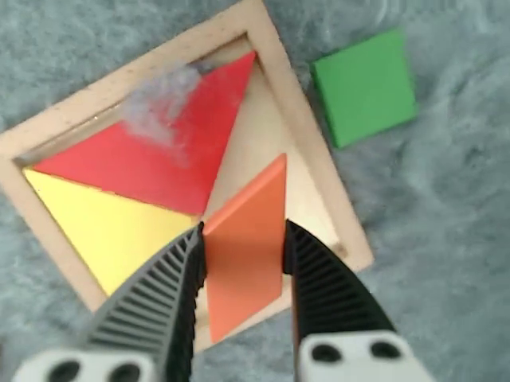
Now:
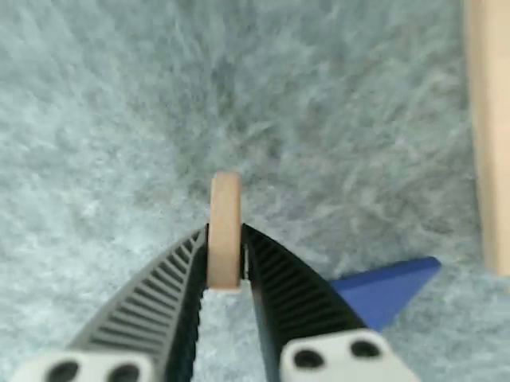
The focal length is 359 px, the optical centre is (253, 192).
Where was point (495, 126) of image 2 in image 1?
[66, 265]
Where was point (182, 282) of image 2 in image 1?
on the gripper
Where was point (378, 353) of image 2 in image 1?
on the gripper
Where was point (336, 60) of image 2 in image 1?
out of view
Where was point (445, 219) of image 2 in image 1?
hidden
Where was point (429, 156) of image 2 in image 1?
[56, 286]
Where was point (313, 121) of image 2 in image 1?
out of view
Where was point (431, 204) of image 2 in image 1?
[77, 325]
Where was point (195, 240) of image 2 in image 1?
on the gripper
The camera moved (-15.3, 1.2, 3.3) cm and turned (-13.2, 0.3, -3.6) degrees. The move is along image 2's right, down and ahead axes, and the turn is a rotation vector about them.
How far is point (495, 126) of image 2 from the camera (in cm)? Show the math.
Same point in image 1: (66, 265)
Lens distortion: small
Corrected for the turn = (66, 265) rotated by (13.2, -0.3, 3.6) degrees = (65, 170)
Shift in x = 65 − 495 = -430 px
Pixels from centre = 65 − 253 = -188 px
Depth = (focal length × move right − pixels from centre × move ahead) / shift = (359 × (-15.3) − (-188) × 3.3) / (-430) = (-5492.7 − (-620.4)) / (-430) = -4872.3 / (-430) = 11.3 cm
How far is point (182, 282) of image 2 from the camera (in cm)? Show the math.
Same point in image 1: it moves with the camera, so can't triangulate
Depth by eye ≈ 9.8 cm
